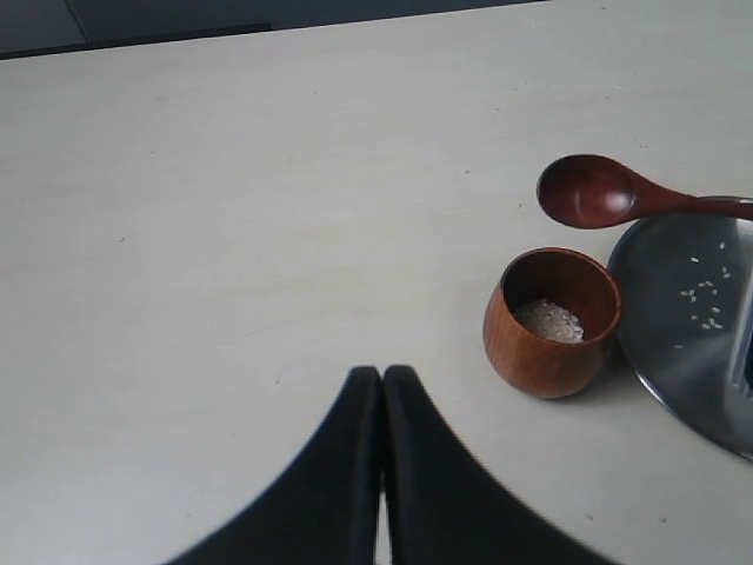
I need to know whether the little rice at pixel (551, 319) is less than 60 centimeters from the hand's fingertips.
yes

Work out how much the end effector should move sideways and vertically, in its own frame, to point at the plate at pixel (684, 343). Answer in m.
0.207 meters right, then 0.121 meters down

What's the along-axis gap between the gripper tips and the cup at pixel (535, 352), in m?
0.185 meters

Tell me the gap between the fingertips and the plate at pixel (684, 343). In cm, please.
34.5 centimeters

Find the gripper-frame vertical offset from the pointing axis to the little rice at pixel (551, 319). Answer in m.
0.104 meters down

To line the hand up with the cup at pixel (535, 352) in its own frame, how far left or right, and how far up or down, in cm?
8.9 centimeters right, then 9.3 centimeters down

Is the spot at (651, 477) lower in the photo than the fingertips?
yes

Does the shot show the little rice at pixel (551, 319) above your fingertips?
yes

